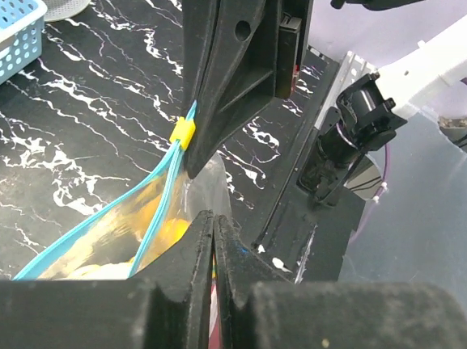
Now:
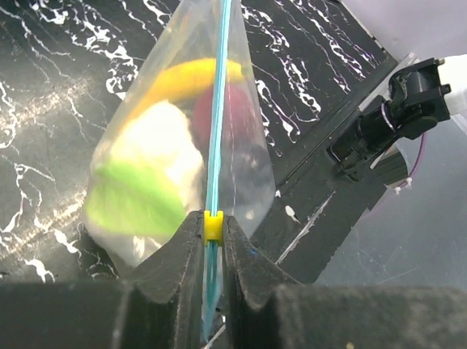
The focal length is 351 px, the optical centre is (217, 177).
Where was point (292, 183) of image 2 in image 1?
[272, 232]
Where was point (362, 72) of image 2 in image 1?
[308, 88]
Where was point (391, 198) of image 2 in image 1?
[372, 209]
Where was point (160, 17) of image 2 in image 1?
[91, 104]
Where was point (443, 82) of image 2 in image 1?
[385, 97]
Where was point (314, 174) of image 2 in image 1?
[291, 214]
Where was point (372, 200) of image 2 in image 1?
[355, 219]
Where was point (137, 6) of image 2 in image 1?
[64, 101]
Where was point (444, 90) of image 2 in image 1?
[390, 105]
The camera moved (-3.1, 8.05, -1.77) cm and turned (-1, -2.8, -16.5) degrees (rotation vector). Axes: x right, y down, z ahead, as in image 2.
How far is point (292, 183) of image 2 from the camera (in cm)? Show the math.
Same point in image 1: (272, 232)
Lens distortion: small
Without the rotation = (272, 232) rotated by (1, 2.8, 16.5) degrees = (272, 242)
Disparity in y = 242 − 183 = 59 px
Pixels from centre = 242 − 177 = 65 px
Depth = (focal length × move down − pixels from centre × move ahead) ÷ disparity = (351 × 8.05 − 65 × (-1.77)) ÷ 59 = (2825.55 − (-115.05)) ÷ 59 = 2940.6 ÷ 59 = 49.8 cm
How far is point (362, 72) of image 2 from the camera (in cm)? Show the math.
Same point in image 1: (308, 88)
Lens distortion: small
Without the rotation = (308, 88) rotated by (1, 2.8, 16.5) degrees = (350, 113)
Disparity in y = 113 − 72 = 41 px
Pixels from centre = 113 − 177 = -64 px
Depth = (focal length × move down − pixels from centre × move ahead) ÷ disparity = (351 × 8.05 − (-64) × (-1.77)) ÷ 41 = (2825.55 − 113.28) ÷ 41 = 2712.27 ÷ 41 = 66.2 cm
